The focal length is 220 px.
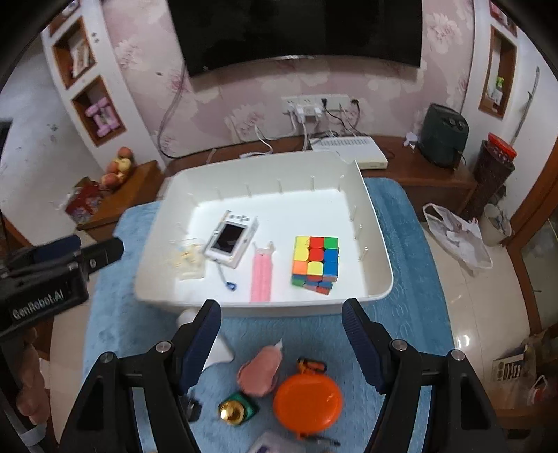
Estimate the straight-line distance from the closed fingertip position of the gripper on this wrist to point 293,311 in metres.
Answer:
0.12

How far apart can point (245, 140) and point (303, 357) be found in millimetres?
1105

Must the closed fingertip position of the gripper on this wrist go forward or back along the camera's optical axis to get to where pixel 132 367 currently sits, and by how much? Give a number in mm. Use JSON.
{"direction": "back", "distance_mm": 70}

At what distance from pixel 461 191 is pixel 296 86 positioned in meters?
0.99

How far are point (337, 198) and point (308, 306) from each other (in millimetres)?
225

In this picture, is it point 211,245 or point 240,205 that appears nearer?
point 211,245

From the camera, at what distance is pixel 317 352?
243 mm

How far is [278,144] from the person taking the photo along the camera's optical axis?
100.1 cm

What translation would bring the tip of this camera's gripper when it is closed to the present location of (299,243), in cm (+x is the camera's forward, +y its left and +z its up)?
(13.7, -2.0, 4.0)

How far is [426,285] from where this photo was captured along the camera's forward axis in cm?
26.4

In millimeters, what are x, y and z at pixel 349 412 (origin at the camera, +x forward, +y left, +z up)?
(194, -82, -202)

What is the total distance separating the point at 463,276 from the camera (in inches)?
34.47

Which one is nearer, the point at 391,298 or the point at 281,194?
the point at 391,298

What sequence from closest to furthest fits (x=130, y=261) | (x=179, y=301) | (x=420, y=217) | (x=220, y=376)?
1. (x=179, y=301)
2. (x=220, y=376)
3. (x=130, y=261)
4. (x=420, y=217)

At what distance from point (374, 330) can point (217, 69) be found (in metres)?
1.02

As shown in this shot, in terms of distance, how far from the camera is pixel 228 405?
183 millimetres

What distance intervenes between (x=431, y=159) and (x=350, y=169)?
2.940 ft

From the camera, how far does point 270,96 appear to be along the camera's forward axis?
2.761ft

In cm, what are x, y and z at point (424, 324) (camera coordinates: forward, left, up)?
(23.6, -19.7, -10.8)

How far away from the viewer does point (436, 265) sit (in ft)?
3.09

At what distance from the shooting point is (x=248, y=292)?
0.29m

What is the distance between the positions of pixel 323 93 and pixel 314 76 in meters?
0.10

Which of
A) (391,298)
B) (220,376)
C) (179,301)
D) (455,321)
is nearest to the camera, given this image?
(179,301)

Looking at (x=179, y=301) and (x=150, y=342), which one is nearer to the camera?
(x=179, y=301)

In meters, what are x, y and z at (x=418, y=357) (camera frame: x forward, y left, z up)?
(0.061, -0.052, -0.042)

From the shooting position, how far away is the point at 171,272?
30.7 cm

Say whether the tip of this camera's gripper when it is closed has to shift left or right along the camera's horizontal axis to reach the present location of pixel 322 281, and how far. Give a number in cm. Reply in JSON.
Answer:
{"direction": "right", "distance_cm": 4.7}
